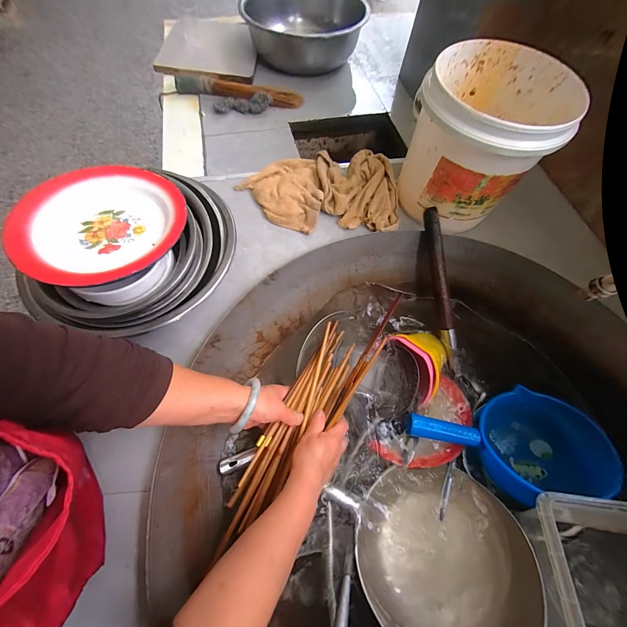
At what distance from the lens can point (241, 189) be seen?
545 mm

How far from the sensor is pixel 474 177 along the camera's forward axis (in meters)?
0.412

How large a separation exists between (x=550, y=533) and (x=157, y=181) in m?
0.664

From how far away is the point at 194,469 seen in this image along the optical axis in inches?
14.66

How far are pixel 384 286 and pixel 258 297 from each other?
25.7cm

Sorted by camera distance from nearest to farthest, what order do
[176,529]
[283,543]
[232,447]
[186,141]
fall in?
[283,543]
[176,529]
[232,447]
[186,141]

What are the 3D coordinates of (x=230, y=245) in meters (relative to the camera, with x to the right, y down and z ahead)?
(-0.120, -0.097, 0.397)

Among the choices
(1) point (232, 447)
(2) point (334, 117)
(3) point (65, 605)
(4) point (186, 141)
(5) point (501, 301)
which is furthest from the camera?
(2) point (334, 117)

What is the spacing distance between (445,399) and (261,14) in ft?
3.887

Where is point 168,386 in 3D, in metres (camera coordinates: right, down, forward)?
(-0.153, 0.077, 0.292)

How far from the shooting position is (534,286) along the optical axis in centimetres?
50.5

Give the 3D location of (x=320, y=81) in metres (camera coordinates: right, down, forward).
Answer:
(0.022, -0.695, 0.829)

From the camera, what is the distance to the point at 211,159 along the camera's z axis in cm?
65.6

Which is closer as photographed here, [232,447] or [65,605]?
[65,605]

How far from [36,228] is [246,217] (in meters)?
0.291

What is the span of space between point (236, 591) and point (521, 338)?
0.598m

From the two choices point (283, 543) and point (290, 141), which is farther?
point (290, 141)

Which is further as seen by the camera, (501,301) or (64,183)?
(501,301)

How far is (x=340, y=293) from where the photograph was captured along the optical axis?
544 mm

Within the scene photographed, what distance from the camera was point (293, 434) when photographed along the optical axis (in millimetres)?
417

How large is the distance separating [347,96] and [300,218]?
53.8 centimetres

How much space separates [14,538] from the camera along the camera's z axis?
190mm

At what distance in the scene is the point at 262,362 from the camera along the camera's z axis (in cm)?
48.7
